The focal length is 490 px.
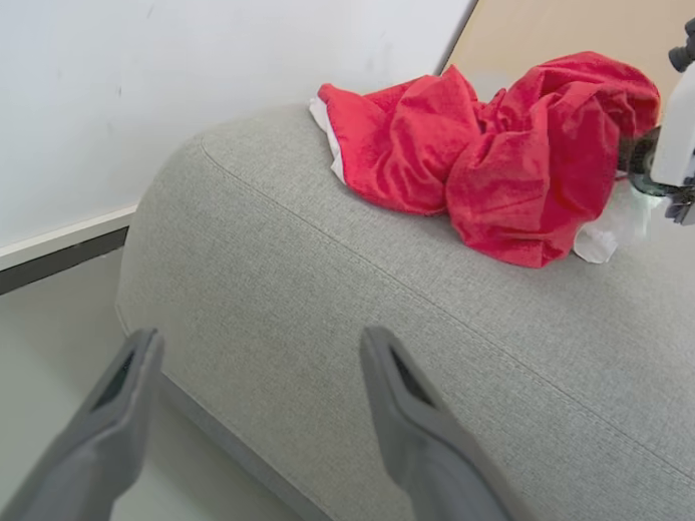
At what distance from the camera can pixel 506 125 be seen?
1.255 ft

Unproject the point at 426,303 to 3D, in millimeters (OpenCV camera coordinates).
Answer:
(52, 29, 351)

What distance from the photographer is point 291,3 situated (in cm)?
75.0

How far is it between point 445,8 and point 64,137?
1.139 metres

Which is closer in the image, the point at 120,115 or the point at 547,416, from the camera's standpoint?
the point at 547,416

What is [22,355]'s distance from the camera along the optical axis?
0.483 m

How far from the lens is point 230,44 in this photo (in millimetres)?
681

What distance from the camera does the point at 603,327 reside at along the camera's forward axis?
0.371 m

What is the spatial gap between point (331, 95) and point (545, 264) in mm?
233

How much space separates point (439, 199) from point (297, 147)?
12.4cm

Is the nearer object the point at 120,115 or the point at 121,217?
the point at 120,115

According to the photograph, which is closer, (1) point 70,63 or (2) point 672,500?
(2) point 672,500

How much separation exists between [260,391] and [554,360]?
214 mm

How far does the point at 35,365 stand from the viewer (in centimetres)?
48.1

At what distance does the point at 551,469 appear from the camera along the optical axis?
32.6cm

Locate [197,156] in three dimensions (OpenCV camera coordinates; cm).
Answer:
(-12.6, -8.8, 40.0)

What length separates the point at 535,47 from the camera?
1340 mm

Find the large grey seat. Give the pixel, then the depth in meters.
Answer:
[511, 371], 0.337 meters
